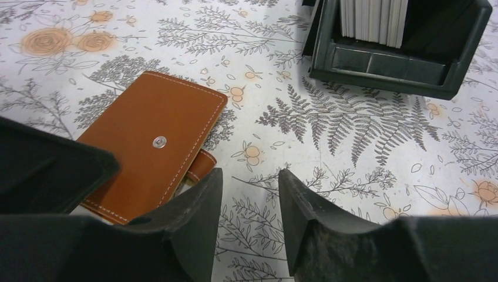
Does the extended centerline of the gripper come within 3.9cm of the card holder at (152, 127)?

No.

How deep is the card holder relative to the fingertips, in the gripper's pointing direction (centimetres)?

3.5cm.

